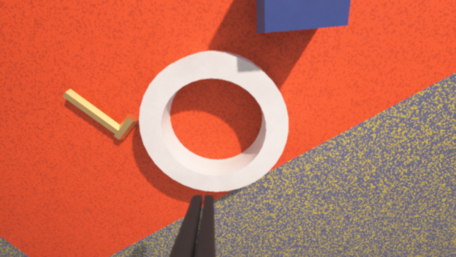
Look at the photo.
the hex key at pixel (102, 116) distance (gripper tips) - 12.8 cm
sideways and up-down end effector shift to pixel (400, 111) - Right by 14.8 cm, up by 0.9 cm
fingertips → pixel (192, 31) - 11.8 cm
gripper advance to level with the roll of tape at pixel (197, 165) - 8.2 cm
end effector move to pixel (79, 60) (L/R, U/D, F/B) - Left by 10.2 cm, up by 4.8 cm, forward by 9.7 cm
